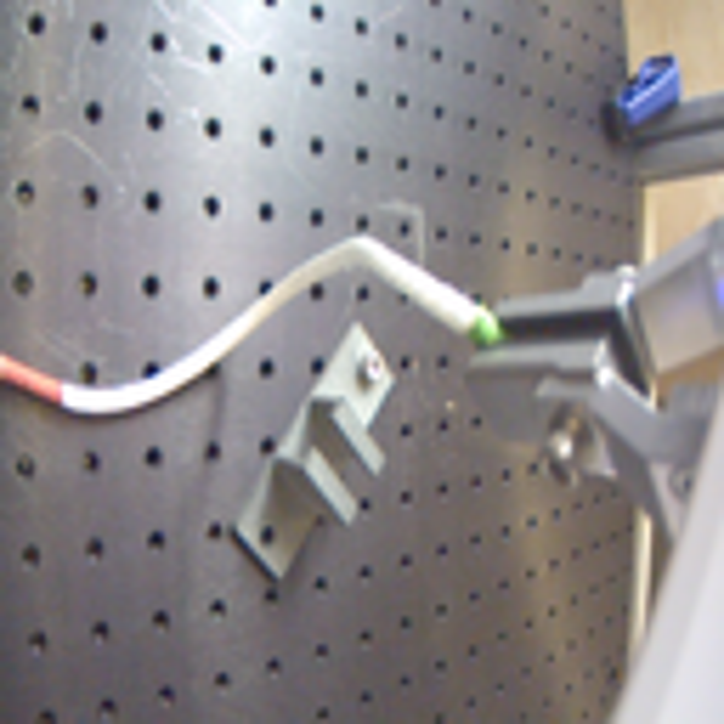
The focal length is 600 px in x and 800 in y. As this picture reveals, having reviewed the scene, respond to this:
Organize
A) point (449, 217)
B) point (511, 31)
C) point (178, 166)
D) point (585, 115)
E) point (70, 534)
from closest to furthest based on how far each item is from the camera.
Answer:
point (70, 534), point (178, 166), point (449, 217), point (511, 31), point (585, 115)

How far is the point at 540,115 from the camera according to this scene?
1.160 ft

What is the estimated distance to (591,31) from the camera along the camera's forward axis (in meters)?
0.392

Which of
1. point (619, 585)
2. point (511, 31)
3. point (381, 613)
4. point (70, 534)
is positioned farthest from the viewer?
point (619, 585)

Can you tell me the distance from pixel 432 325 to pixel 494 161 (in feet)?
0.285

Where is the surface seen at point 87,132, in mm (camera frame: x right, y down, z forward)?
(-105, -66, 200)

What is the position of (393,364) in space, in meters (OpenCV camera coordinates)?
(0.012, -0.001, 0.288)

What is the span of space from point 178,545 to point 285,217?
113 millimetres

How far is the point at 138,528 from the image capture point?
0.707ft

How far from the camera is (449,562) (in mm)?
312

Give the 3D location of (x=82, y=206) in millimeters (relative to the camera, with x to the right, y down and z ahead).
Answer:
(-106, -45, 201)

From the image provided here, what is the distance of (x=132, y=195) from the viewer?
212mm

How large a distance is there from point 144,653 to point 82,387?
0.272 feet

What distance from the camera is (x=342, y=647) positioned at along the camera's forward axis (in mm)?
272

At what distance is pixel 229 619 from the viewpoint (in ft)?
0.782

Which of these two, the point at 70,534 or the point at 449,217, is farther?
the point at 449,217

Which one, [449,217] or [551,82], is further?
[551,82]

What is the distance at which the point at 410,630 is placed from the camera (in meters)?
0.297

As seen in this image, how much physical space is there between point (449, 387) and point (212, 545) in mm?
139

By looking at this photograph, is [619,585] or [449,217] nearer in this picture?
[449,217]

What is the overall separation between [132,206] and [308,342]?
0.288 ft

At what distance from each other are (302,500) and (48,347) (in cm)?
11.7

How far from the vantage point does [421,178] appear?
29.6 centimetres
